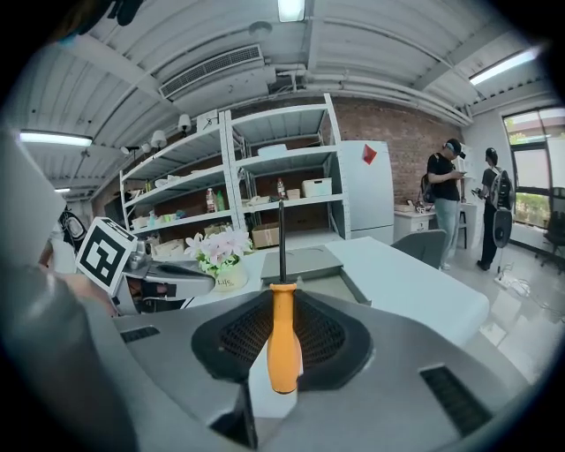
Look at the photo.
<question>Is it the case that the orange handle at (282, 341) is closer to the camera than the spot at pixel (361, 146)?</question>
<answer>Yes</answer>
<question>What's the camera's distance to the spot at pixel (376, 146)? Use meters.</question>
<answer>Close to 1.009 m.</answer>
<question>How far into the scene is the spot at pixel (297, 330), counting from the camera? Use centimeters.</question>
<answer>9.5 cm.</answer>
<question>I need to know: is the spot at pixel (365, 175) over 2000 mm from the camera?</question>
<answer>No</answer>
